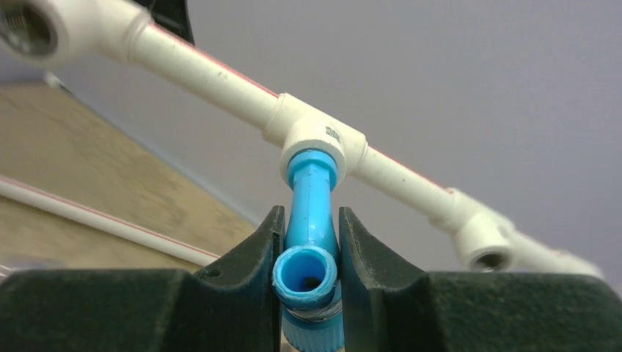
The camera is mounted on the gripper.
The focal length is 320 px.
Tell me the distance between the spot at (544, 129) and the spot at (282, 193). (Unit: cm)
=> 48.1 centimeters
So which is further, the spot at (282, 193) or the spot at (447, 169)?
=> The spot at (282, 193)
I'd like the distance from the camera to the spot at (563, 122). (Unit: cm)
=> 48.1 centimeters
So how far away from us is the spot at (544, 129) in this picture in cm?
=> 49.3 centimeters
